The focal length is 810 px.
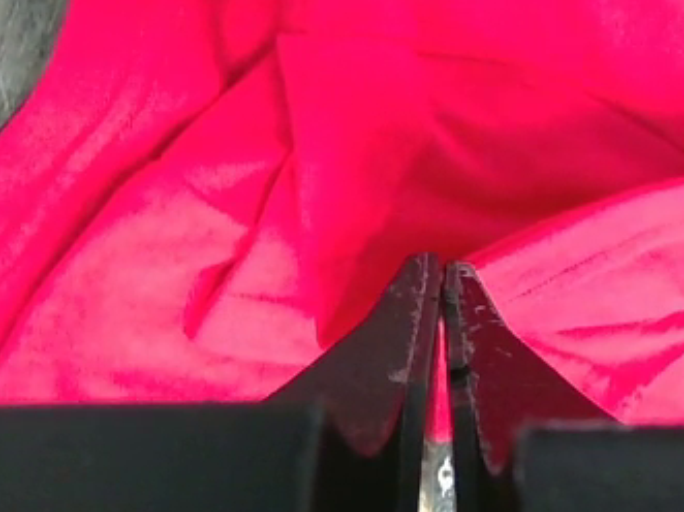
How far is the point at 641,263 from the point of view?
9.58 inches

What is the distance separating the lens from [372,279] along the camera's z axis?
21.9 centimetres

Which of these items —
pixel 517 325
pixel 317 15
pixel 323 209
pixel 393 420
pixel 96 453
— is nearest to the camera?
pixel 96 453

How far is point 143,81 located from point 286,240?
5.3 cm

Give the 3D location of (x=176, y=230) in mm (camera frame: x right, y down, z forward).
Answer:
(-40, -7, 203)

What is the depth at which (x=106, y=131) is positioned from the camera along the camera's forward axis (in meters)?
0.192

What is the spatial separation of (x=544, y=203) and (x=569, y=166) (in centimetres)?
1.3

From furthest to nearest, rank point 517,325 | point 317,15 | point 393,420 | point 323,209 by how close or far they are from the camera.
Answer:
point 517,325 → point 323,209 → point 317,15 → point 393,420

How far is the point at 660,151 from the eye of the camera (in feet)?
0.758

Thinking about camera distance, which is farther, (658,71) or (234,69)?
(658,71)

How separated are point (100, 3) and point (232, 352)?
9.8cm

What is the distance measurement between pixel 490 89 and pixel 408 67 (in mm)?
25

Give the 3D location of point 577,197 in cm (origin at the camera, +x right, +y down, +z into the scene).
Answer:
(6.8, -1.7, 22.7)

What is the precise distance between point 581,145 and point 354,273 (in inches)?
2.89

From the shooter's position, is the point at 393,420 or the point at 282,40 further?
the point at 282,40

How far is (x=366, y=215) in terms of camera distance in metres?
0.211

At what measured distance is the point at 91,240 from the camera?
19.9 cm

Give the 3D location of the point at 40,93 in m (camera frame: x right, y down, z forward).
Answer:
(-0.067, -0.037, 0.187)

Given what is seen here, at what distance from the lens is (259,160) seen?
0.198 meters

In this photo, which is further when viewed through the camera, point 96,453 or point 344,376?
point 344,376

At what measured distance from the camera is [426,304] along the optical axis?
119 mm

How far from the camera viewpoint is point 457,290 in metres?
0.125

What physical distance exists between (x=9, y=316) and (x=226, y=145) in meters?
0.067
